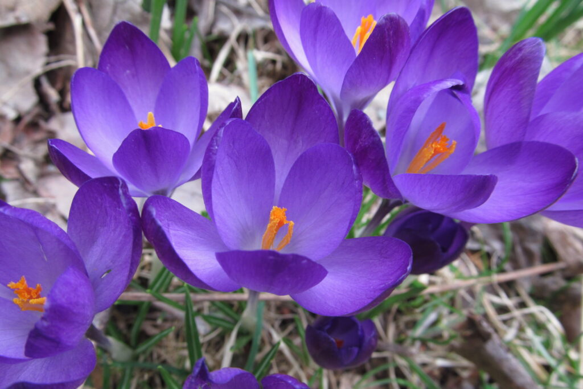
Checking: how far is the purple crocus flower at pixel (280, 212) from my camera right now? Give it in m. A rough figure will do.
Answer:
0.18 m.
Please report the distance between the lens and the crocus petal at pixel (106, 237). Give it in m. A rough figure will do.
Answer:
0.17 m.
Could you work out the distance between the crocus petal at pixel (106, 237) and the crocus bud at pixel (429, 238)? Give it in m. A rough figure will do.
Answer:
0.09 m.
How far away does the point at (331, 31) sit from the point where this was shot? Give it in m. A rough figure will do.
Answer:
0.19 m.
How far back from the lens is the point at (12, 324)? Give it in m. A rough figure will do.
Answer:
0.18 m.
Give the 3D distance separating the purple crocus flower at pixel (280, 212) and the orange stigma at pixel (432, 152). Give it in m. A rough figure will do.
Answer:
0.05 m.
